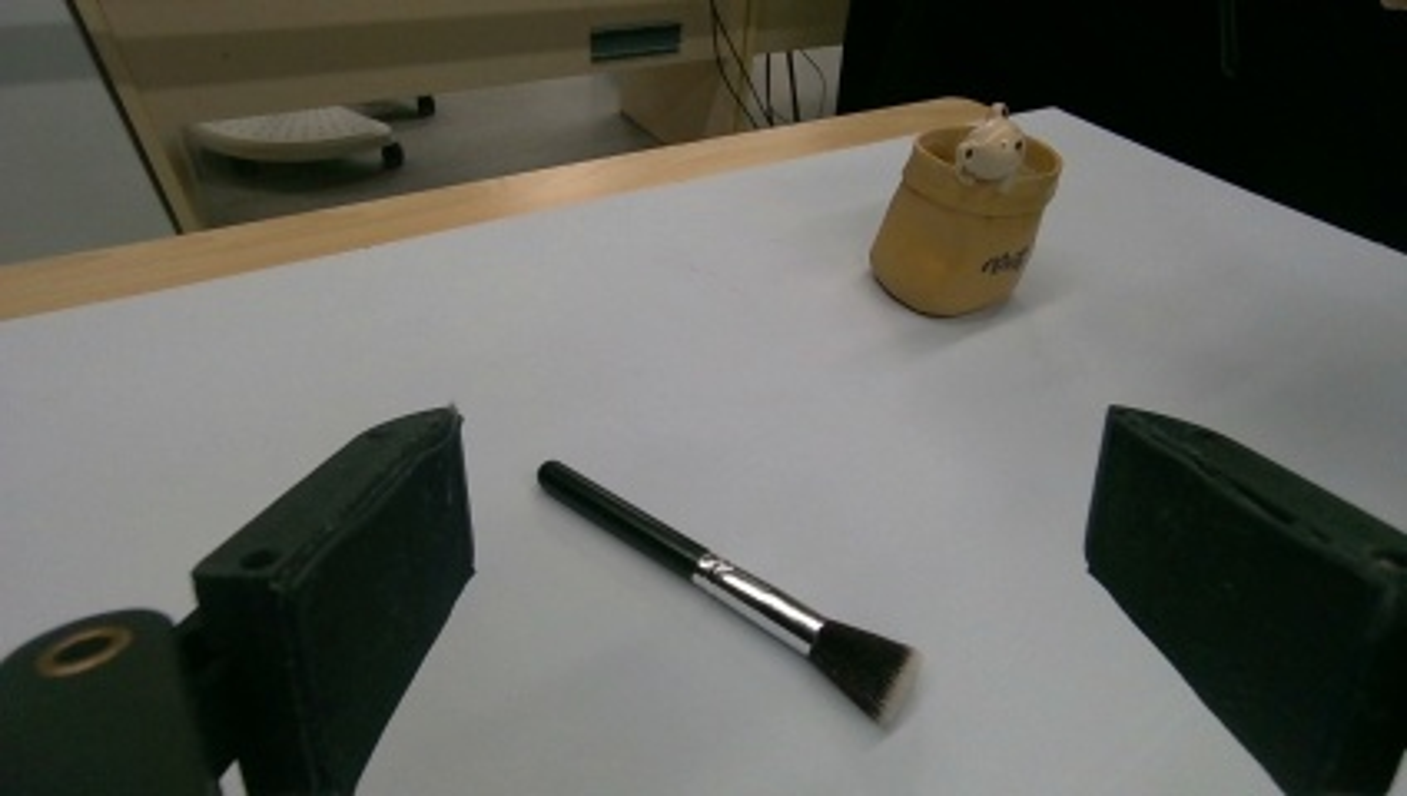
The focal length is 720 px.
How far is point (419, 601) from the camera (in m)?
0.080
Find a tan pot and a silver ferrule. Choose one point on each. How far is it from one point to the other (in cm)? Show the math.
Tan pot: pixel (954, 240), depth ≈ 35.4 cm
Silver ferrule: pixel (741, 588), depth ≈ 23.7 cm
Gap across the image ≈ 17.9 cm
Depth gap = 35.4 - 23.7 = 11.7 cm
Total distance = √(gap across the image² + depth gap²) = √(17.9² + 11.7²) = 21.4 cm
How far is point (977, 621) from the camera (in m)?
0.245
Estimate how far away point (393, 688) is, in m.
0.075
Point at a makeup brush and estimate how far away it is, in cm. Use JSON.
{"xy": [867, 661], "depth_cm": 21.7}
